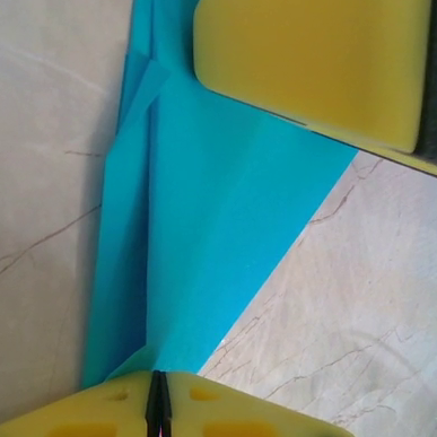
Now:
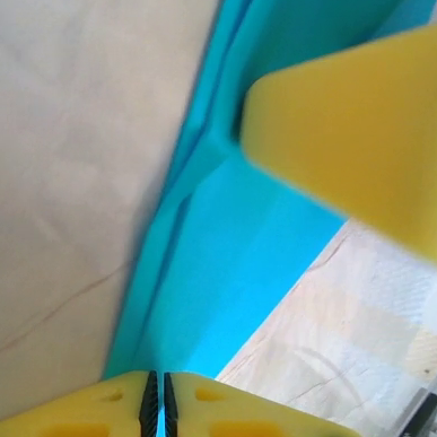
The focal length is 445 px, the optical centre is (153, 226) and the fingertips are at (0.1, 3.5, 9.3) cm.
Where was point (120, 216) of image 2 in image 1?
[70, 158]
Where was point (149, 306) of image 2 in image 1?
[124, 256]
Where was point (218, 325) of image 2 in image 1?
[212, 279]
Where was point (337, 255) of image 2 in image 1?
[347, 205]
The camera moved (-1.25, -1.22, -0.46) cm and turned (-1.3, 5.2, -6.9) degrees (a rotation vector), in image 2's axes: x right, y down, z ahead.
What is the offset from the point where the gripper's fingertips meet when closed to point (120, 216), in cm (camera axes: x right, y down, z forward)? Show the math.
Same point in image 1: (70, 158)
Lens distortion: small
Corrected for the turn = (70, 158) rotated by (1.3, -5.2, 6.9) degrees = (37, 134)
Parallax in x = 37 - 120 = -83 px
Pixels from centre = 37 - 153 = -116 px
Depth = (focal length × move right - pixels from centre × move ahead) / parallax = (445 × (-1.25) - (-116) × (-0.46)) / (-83) = (-556.25 - 53.36) / (-83) = -609.61 / (-83) = 7.3 cm
Right of the camera = (x - centre x) × depth / focal length = (120 - 153) × 7.3 / 445 = -0.5 cm
Down from the camera = (y - centre y) × depth / focal length = (216 - 226) × 7.3 / 445 = -0.2 cm
Offset = (right, down, depth) - fingertips = (-0.5, -0.2, 7.3) - (0.1, 3.5, 9.3) = (-0.6, -3.7, -2.0) cm
Would the fingertips close on that exact spot? no
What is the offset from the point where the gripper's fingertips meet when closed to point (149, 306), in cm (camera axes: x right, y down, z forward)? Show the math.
Same point in image 1: (124, 256)
Lens distortion: small
Corrected for the turn = (124, 256) rotated by (1.3, -5.2, 6.9) degrees = (80, 240)
Parallax in x = 80 - 149 = -69 px
Pixels from centre = 80 - 153 = -73 px
Depth = (focal length × move right - pixels from centre × move ahead) / parallax = (445 × (-1.25) - (-73) × (-0.46)) / (-69) = (-556.25 - 33.58) / (-69) = -589.83 / (-69) = 8.5 cm
Right of the camera = (x - centre x) × depth / focal length = (149 - 153) × 8.5 / 445 = -0.1 cm
Down from the camera = (y - centre y) × depth / focal length = (306 - 226) × 8.5 / 445 = 1.5 cm
Offset = (right, down, depth) - fingertips = (-0.1, 1.5, 8.5) - (0.1, 3.5, 9.3) = (-0.2, -2.0, -0.8) cm
Would the fingertips close on that exact spot? no
